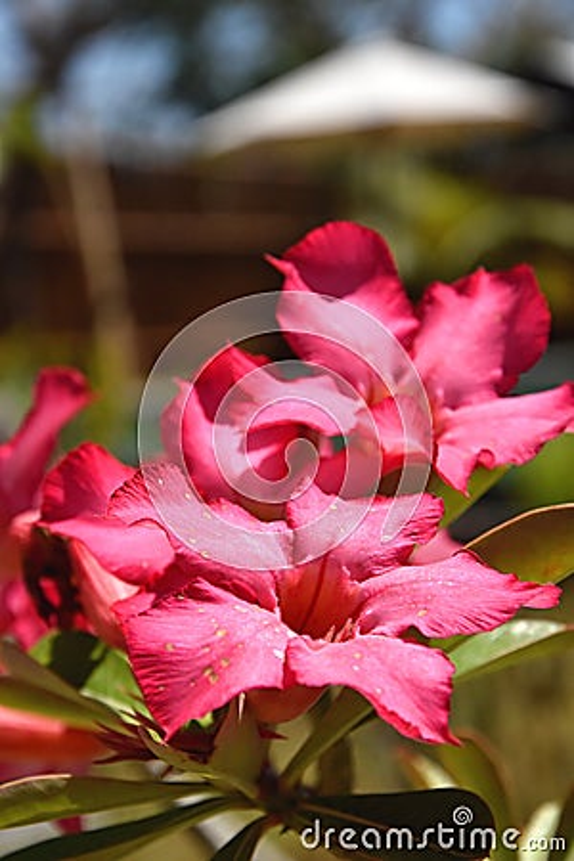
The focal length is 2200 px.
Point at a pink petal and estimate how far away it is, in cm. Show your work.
Pixel: (448, 597)
Opposite edges: (364, 605), (559, 590)
Span in pixels = √((559 − 364)² + (605 − 590)²) = 196 px
True span ≈ 3.2 cm
Distance = focal length × true span / span in pixels = 2200 × 3.2 / 196 = 35.9 cm
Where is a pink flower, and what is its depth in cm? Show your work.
Pixel: (316, 620)
Opposite edges: (129, 643), (557, 594)
Span in pixels = √((557 − 129)² + (643 − 594)²) = 431 px
True span ≈ 7.0 cm
Distance = focal length × true span / span in pixels = 2200 × 7.0 / 431 = 35.7 cm
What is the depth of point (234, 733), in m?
0.379
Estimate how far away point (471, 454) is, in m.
0.404
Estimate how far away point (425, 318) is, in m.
0.445
